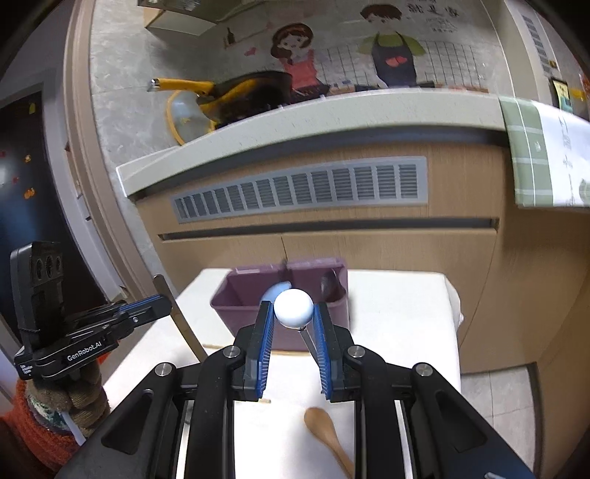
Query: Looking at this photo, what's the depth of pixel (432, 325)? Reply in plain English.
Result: 289 mm, roughly.
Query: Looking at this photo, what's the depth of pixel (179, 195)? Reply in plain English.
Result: Approximately 521 mm.
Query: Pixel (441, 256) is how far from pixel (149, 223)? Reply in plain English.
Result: About 804 mm, straight-line.
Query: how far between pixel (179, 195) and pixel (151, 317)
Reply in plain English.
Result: Close to 437 mm.
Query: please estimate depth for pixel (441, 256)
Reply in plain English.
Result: It's roughly 364 mm from the lens.
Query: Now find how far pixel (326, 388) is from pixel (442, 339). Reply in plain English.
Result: Around 293 mm.
